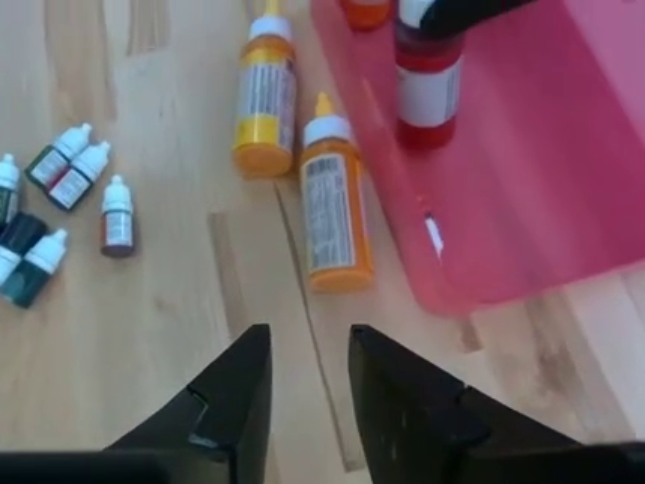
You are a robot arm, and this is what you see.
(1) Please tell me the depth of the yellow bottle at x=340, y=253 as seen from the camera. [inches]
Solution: 9.6
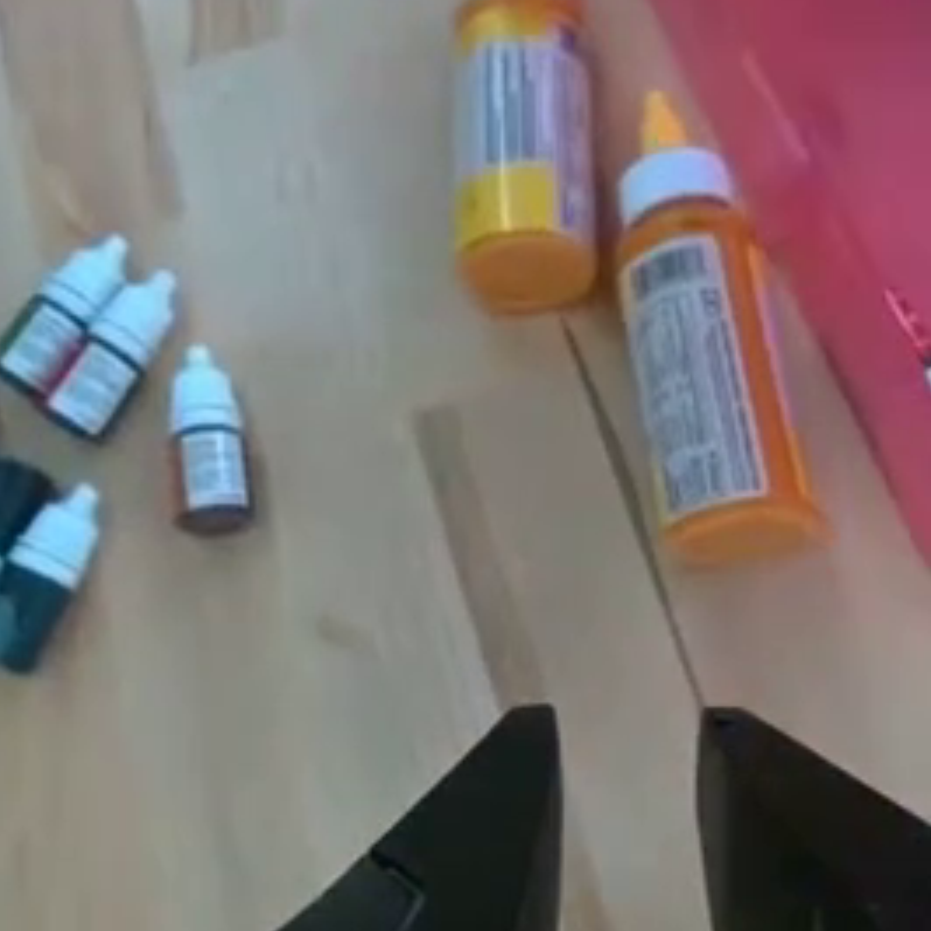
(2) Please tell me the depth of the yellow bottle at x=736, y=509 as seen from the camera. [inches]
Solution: 9.4
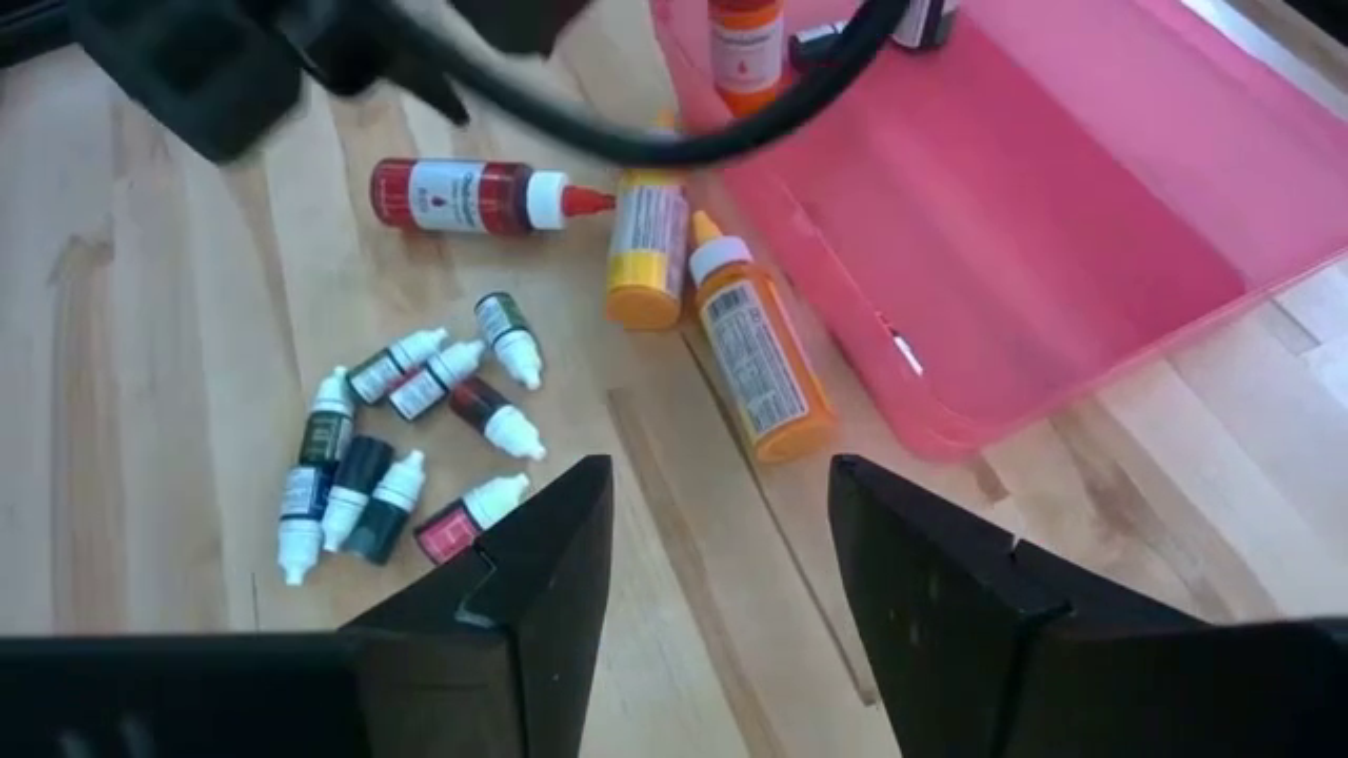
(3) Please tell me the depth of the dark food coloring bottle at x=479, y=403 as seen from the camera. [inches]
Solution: 11.5
